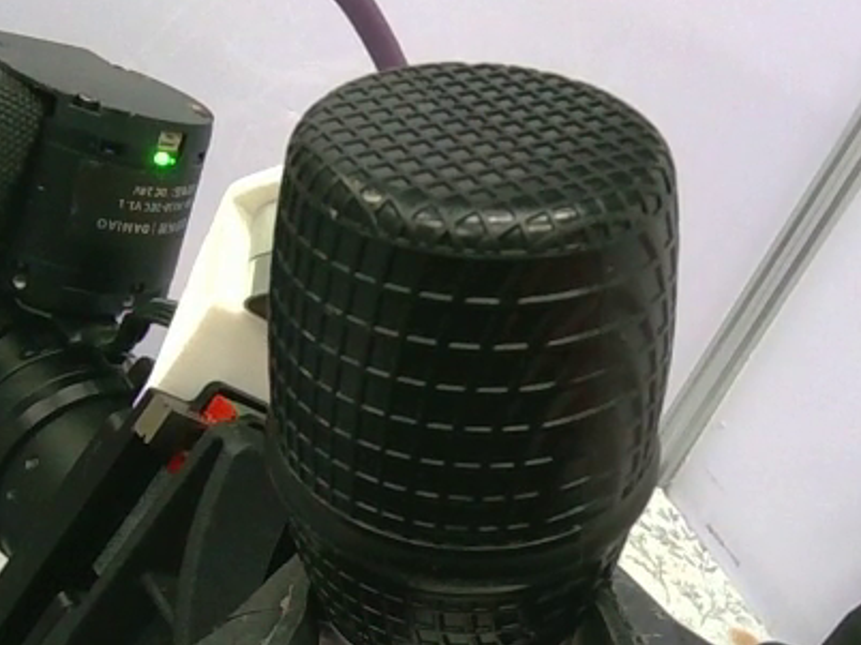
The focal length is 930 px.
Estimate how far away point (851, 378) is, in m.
0.823
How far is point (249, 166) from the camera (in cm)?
71.7
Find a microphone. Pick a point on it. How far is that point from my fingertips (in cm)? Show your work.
Where the fingertips would meet: at (453, 568), depth: about 14.9 cm
Microphone: at (472, 294), depth: about 8.4 cm
Ahead = object depth - fingertip depth = 8.4 - 14.9 = -6.5 cm
Right of the fingertips: about 0.2 cm
Down from the fingertips: about -3.3 cm
Total distance = sqrt(ahead^2 + right^2 + down^2) = sqrt((-6.5)^2 + 0.2^2 + (-3.3)^2) = 7.3 cm
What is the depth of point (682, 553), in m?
0.838
